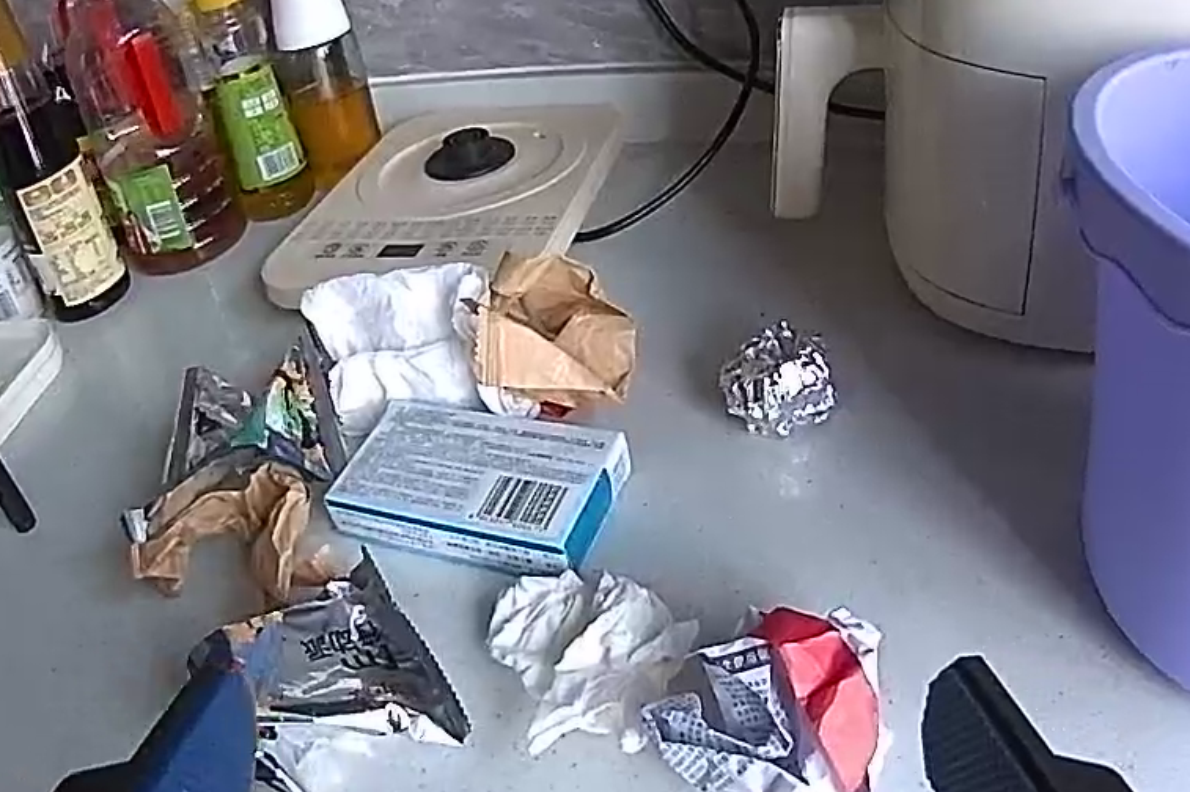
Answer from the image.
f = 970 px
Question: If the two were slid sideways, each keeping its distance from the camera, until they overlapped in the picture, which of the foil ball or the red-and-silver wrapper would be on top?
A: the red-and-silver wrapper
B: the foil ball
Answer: A

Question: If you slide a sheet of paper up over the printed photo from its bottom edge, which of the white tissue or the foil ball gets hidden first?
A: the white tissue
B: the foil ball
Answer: A

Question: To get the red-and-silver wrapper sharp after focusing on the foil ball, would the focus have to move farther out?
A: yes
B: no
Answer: B

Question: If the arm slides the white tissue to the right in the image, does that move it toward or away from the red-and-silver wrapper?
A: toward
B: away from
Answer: A

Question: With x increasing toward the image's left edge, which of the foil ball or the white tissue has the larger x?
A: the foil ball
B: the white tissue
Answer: B

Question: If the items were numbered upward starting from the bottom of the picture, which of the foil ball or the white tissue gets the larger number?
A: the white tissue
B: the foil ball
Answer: B

